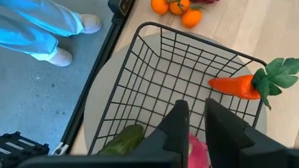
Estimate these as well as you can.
(1) how do i move the hand so it points straight at the green pepper located at <122, 139>, left/right and up/down
Roughly is fine.
Solution: 0.09 m left, 0.17 m down
(2) With 0.27 m more along my pointing direction, would I still be short of the green pepper located at <122, 139>?
Solution: no
